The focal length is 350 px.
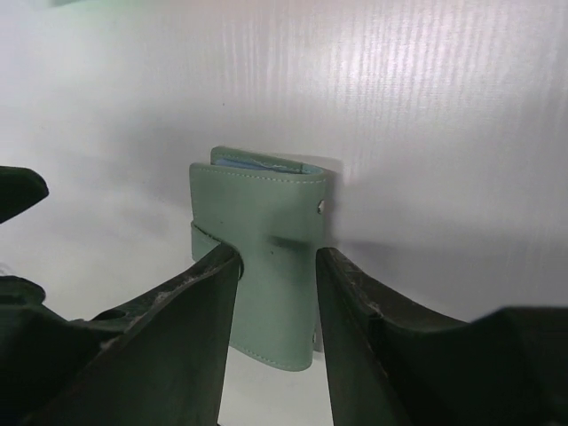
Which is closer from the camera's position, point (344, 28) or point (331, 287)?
point (331, 287)

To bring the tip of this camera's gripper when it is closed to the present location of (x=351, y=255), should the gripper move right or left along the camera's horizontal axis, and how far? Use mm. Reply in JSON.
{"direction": "right", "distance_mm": 36}

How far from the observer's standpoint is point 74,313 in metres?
0.36

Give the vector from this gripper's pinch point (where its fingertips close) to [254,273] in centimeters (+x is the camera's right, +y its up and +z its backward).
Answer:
(-1.2, -1.4, -2.8)

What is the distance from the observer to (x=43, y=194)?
0.17 meters

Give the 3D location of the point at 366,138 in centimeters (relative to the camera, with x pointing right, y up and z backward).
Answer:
(3.6, 3.1, -14.8)

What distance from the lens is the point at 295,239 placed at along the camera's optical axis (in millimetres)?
160

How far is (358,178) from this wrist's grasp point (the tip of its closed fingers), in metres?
0.05

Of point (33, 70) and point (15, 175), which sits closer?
point (15, 175)

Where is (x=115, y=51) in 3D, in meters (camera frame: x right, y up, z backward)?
(-0.108, 0.103, -0.224)

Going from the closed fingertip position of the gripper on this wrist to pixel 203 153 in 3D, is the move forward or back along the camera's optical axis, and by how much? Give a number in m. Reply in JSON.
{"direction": "forward", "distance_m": 0.053}

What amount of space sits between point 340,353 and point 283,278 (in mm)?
73

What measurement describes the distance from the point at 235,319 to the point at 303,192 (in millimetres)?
90

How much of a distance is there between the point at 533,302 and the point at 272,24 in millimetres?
158

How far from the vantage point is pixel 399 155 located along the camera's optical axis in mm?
142

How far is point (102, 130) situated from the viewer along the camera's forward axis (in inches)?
9.98

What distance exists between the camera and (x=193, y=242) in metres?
0.20

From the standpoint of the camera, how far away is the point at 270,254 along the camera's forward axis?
0.555ft

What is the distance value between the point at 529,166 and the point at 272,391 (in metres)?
0.19

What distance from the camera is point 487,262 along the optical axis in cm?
13.3

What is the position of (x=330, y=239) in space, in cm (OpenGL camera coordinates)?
(2.4, -1.4, -16.9)

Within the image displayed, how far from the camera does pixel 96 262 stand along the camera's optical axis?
305 millimetres

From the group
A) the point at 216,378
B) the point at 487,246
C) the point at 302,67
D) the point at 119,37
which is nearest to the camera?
the point at 216,378

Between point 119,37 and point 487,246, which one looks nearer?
point 487,246

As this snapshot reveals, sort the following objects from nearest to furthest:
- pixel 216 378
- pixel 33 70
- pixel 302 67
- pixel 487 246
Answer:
pixel 216 378, pixel 487 246, pixel 302 67, pixel 33 70

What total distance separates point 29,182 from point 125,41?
10.9cm

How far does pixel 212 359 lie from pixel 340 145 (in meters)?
0.10
